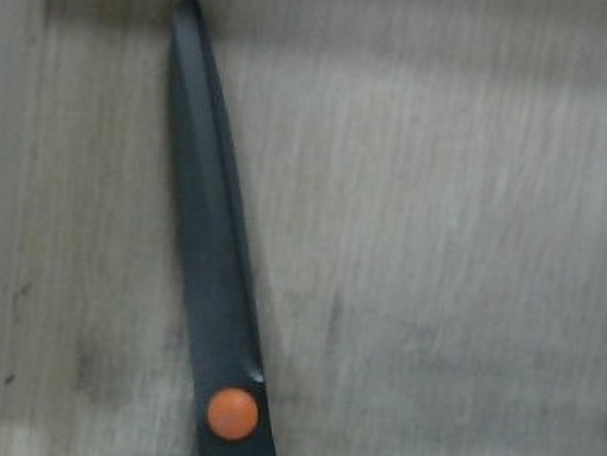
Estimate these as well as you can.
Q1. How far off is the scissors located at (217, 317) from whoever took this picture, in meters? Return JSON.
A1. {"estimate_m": 0.142}

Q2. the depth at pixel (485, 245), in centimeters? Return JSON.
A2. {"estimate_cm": 15.0}

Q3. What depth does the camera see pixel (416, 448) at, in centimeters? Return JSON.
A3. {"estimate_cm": 15.0}

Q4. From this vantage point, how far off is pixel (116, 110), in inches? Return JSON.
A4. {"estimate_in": 5.8}

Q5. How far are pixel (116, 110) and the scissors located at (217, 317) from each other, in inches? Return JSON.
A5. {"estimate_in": 1.7}

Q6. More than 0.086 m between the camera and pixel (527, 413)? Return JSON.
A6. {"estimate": true}

